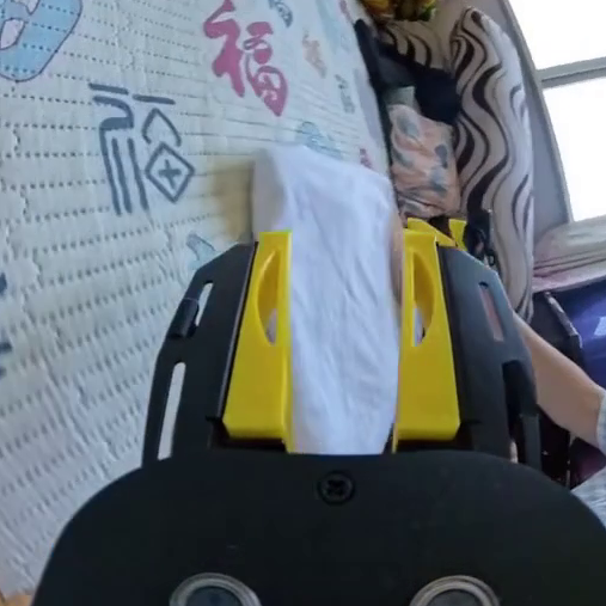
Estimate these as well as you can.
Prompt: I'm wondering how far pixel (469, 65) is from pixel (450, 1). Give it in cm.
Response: 57.5 cm

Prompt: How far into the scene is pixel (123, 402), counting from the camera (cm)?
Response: 15.1 cm

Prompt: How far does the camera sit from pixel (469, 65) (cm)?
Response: 73.0 cm

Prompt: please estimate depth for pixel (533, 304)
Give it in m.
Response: 0.911 m

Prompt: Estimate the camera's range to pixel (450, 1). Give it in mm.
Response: 910 mm

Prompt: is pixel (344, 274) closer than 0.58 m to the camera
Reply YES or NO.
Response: YES

